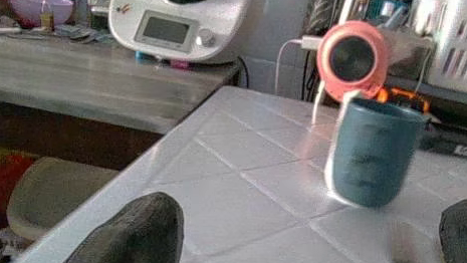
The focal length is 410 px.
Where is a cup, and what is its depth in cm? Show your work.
Location: (376, 140)
Edges: (332, 143), (409, 164)
Size in the image = √((409 - 332)² + (164 - 143)²) = 80 px
Real size ≈ 7.0 cm
Depth = focal length · real size / size in the image = 410 · 7.0 / 80 = 35.9 cm
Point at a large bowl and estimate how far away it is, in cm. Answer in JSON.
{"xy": [25, 2], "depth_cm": 91.0}
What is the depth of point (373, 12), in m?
0.93
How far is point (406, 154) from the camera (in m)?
0.35
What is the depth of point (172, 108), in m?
0.56
